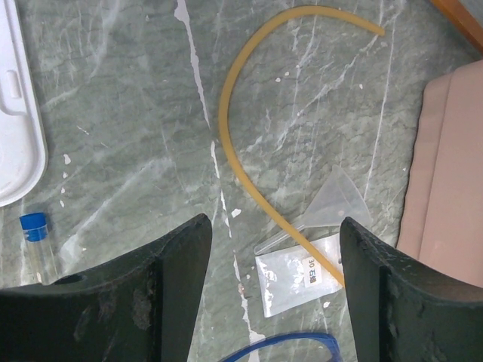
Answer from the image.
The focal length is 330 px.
1. how much left or right till im lined up with the white packet
0.5 in to the right to line up with the white packet.
2. Project the fingertip-to-white packet vector onto the approach axis: how long is it?
About 1.8 in.
